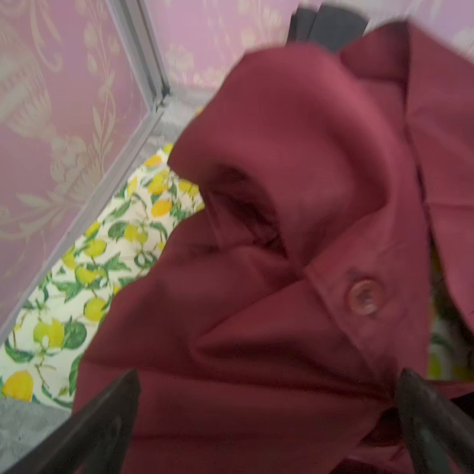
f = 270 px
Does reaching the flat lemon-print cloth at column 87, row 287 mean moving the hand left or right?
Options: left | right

left

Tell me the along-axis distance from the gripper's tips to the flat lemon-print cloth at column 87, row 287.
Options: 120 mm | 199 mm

120 mm

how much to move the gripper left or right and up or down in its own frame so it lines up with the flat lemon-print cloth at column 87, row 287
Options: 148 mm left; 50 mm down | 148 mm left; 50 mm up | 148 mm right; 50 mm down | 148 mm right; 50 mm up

148 mm left; 50 mm down

